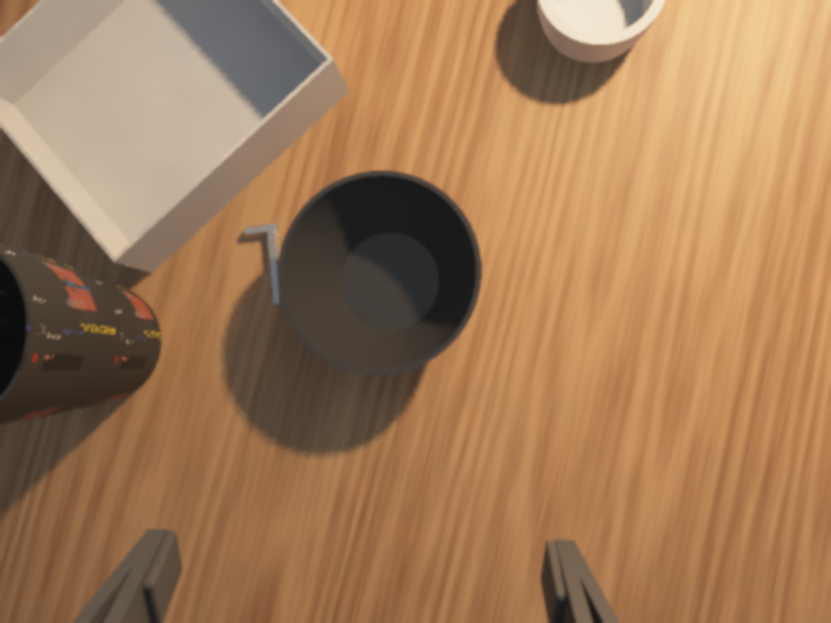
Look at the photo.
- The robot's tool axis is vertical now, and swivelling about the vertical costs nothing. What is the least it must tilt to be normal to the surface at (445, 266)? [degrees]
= 51
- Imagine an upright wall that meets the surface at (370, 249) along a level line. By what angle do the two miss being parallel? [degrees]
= 89
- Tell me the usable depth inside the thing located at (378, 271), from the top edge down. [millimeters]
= 38
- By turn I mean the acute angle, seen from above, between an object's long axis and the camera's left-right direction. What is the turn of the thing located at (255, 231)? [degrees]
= 84
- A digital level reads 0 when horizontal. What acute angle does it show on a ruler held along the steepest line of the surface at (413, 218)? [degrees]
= 54
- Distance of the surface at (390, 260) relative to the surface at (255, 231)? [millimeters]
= 75
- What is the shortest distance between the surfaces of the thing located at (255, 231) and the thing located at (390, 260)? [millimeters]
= 23
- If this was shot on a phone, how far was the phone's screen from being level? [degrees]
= 8
